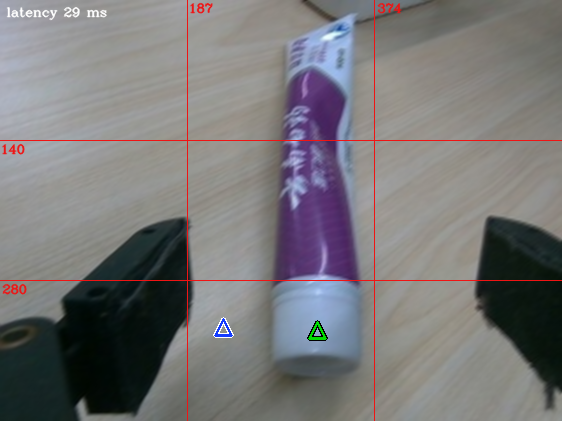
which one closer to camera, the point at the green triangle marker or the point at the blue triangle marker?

point at the green triangle marker

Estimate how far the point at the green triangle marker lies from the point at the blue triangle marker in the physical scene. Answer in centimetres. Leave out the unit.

3.6

